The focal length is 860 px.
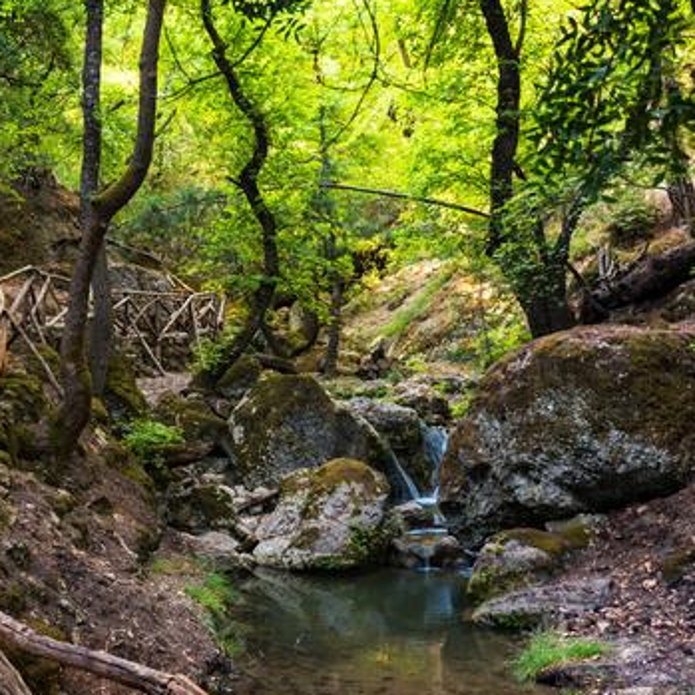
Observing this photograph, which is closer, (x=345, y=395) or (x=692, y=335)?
(x=692, y=335)

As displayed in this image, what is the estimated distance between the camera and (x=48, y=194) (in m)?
14.0

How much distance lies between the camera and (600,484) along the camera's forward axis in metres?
6.74

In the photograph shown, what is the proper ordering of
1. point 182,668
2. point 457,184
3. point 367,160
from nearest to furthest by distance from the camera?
point 182,668, point 457,184, point 367,160

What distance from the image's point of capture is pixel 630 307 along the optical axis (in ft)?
30.3

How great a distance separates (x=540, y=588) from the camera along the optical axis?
6.24 m

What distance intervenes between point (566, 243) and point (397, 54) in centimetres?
406

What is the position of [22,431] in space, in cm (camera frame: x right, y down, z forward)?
(-246, 64, 630)

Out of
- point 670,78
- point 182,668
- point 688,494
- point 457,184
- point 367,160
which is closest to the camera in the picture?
point 670,78

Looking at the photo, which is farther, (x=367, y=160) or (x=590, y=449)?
(x=367, y=160)

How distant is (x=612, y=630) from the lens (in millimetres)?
5363

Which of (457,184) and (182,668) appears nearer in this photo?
(182,668)

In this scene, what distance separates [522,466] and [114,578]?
335cm

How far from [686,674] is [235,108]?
752 cm

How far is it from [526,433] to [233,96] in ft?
15.7

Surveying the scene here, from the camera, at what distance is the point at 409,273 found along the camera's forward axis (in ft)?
55.8

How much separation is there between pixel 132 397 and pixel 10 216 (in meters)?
5.74

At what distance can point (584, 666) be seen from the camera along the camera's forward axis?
492 cm

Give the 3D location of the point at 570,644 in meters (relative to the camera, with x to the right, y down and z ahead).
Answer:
(1.27, 1.71, 5.20)

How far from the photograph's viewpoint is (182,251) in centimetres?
1479

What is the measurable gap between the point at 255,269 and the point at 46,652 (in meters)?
9.43

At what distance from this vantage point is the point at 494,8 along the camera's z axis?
8.08m

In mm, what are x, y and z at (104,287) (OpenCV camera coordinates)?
(-2248, -553, 7749)
